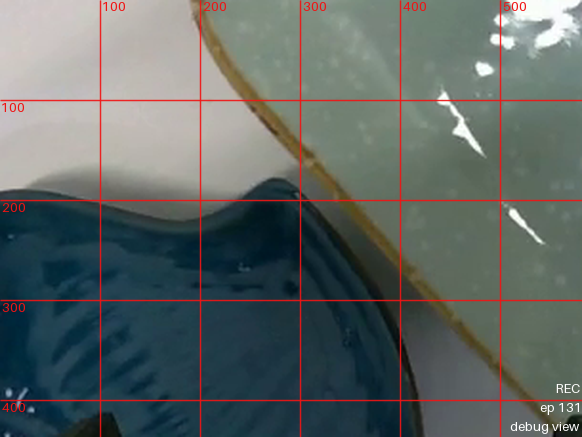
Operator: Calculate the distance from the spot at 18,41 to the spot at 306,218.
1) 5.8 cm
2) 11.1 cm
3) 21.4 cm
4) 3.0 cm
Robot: 2
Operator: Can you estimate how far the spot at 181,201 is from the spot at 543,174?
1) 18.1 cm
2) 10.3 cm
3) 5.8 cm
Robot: 2
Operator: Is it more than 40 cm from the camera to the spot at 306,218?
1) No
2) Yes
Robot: 1
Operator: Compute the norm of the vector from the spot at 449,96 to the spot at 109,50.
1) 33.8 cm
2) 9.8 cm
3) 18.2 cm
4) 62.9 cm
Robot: 2
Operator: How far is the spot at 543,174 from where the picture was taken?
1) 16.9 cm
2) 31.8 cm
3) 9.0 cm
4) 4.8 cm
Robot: 1
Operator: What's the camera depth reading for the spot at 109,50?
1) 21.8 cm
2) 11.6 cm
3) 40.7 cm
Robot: 1
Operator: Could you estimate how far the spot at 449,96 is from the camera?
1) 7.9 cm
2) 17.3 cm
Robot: 2
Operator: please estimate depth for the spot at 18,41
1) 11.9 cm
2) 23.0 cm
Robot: 2
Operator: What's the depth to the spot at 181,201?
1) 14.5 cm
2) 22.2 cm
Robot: 2
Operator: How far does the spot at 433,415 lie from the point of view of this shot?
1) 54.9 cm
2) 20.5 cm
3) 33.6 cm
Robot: 2
